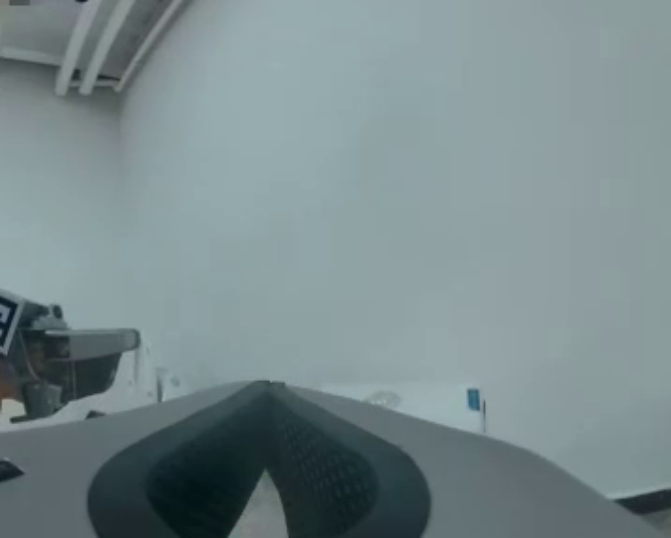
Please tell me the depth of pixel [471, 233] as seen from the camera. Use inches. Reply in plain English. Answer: The z-distance from the camera to pixel [471, 233] is 20.9 in.
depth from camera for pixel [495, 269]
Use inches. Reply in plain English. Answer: The range from the camera to pixel [495, 269] is 20.2 in.
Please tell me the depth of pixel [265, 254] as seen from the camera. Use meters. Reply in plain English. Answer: Pixel [265, 254] appears at a camera distance of 0.766 m.
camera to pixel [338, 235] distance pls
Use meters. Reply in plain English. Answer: Seen from the camera, pixel [338, 235] lies at a depth of 0.659 m.
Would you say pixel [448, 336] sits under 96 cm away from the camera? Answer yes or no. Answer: Yes.
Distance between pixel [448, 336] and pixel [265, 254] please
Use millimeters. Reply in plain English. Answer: The distance from pixel [448, 336] to pixel [265, 254] is 497 mm.
